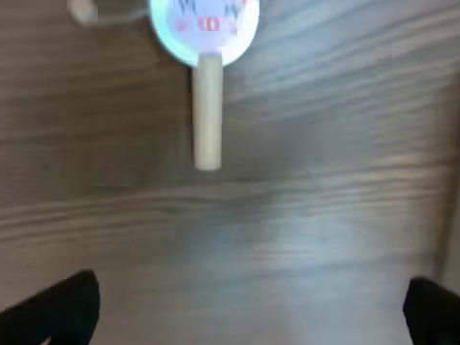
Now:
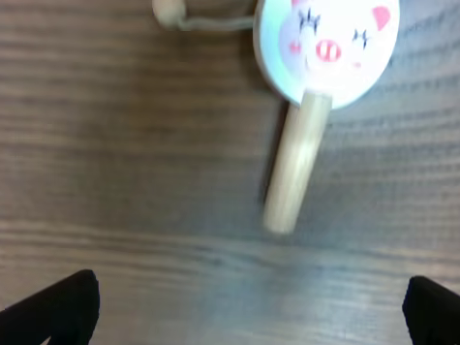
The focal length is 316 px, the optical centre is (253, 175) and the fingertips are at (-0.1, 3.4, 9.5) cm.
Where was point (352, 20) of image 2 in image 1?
out of view
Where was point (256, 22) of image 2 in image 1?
[148, 10]
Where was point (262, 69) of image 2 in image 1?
[162, 45]
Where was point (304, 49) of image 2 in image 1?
[189, 25]
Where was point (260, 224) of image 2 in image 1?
[193, 167]
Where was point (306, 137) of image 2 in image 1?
[210, 91]
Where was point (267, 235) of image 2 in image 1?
[203, 175]
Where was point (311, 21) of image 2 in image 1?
[189, 3]
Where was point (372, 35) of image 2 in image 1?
[239, 7]
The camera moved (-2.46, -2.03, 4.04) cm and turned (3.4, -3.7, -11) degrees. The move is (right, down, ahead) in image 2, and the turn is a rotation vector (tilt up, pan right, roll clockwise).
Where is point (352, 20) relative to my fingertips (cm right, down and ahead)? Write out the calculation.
In image 1: out of view, so can't triangulate
Depth ≈ 10.6 cm
Right of the camera = (x - centre x) * depth / focal length = (352 - 253) * 10.6 / 316 = 3.3 cm
Down from the camera = (y - centre y) * depth / focal length = (20 - 175) * 10.6 / 316 = -5.2 cm
Offset = (right, down, depth) - fingertips = (3.3, -5.2, 10.6) - (-0.1, 3.4, 9.5) = (3.4, -8.6, 1.1) cm
Between the fingers? no
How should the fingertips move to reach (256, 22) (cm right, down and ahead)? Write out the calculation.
In image 1: (148, 10)
Lens distortion: small
Without the rotation = (148, 10) rotated by (-3.4, 3.7, 11) degrees = (203, 21)
Parallax in x = 203 - 256 = -53 px
Pixels from centre = 203 - 253 = -50 px
Depth = (focal length * move right - pixels from centre * move ahead) / parallax = (316 * (-2.46) - (-50) * 4.04) / (-53) = (-777.36 - (-202)) / (-53) = -575.36 / (-53) = 10.9 cm
Right of the camera = (x - centre x) * depth / focal length = (256 - 253) * 10.9 / 316 = 0.1 cm
Down from the camera = (y - centre y) * depth / focal length = (22 - 175) * 10.9 / 316 = -5.3 cm
Offset = (right, down, depth) - fingertips = (0.1, -5.3, 10.9) - (-0.1, 3.4, 9.5) = (0.2, -8.7, 1.4) cm
Between the fingers? no
